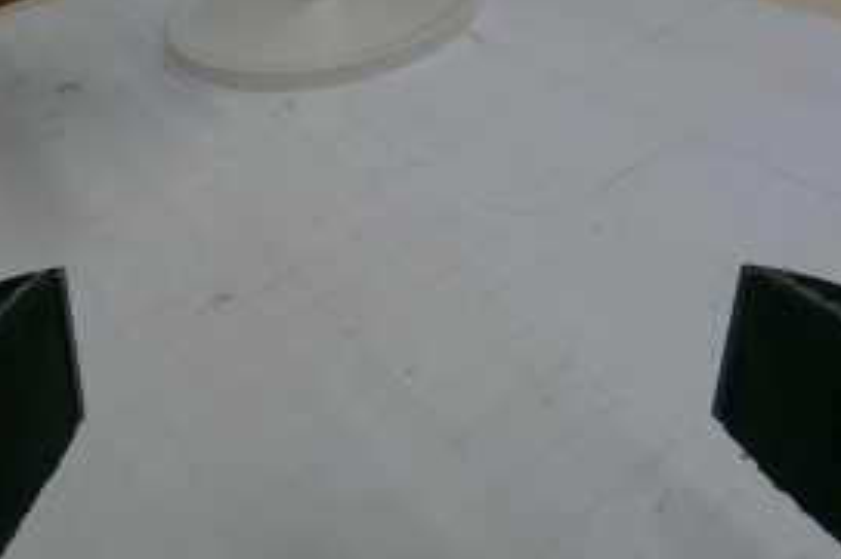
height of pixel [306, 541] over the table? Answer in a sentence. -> It's 0.000 m up.
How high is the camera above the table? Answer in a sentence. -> It's 0.185 m up.
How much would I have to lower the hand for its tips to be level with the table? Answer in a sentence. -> The tips are 0.102 m up.
